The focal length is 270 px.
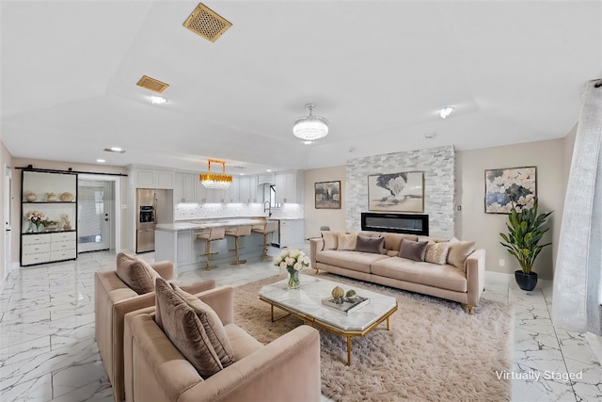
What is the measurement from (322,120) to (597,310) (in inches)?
119

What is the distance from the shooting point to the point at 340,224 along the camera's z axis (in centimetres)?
762

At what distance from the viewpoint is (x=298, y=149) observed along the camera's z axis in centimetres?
672

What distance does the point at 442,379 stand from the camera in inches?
84.8

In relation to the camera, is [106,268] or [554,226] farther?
[106,268]

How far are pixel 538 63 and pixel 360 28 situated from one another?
148 cm

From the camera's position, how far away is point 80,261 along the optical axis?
649 cm

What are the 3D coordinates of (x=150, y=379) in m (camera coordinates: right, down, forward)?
(-0.75, 0.89, 1.34)

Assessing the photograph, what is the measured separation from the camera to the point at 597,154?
1.99 m

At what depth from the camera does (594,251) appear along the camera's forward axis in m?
2.04

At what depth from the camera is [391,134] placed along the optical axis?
5312 millimetres

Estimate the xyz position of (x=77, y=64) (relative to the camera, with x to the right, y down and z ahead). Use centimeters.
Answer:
(-199, -121, 238)

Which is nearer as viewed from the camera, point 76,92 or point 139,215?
point 76,92

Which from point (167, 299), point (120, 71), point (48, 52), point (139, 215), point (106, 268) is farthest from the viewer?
point (139, 215)

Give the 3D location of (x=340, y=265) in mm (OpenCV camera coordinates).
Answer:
(707, 1176, 4852)

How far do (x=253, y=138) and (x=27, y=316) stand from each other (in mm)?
4202

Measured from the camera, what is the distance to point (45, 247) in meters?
6.11

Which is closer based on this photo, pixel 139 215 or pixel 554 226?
pixel 554 226

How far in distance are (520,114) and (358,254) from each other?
10.2ft

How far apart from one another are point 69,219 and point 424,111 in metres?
8.11

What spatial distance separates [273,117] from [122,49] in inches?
88.1

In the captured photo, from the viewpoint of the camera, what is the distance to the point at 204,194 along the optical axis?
8.78 metres

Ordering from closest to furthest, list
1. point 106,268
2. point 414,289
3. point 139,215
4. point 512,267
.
point 414,289, point 512,267, point 106,268, point 139,215
